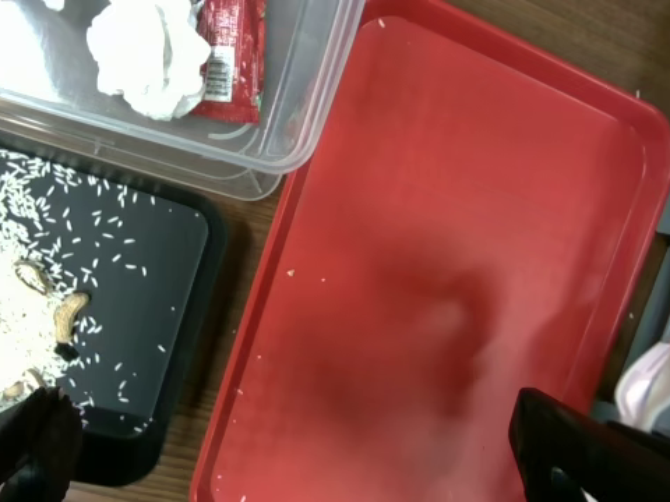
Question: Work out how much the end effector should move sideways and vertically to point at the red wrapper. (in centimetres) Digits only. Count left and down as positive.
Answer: [3.9, -7.6]

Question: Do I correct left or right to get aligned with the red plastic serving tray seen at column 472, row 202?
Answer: right

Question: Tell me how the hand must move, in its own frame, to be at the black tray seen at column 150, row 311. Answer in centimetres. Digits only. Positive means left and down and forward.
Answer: [9.7, 9.6, 18.3]

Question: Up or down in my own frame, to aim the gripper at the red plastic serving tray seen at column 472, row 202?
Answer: down

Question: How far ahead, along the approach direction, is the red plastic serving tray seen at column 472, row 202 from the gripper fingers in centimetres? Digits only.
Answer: 25.4

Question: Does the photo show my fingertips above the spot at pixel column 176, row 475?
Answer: yes

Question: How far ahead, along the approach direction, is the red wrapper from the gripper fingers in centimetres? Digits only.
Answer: 23.7

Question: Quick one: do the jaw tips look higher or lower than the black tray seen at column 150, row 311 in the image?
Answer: lower

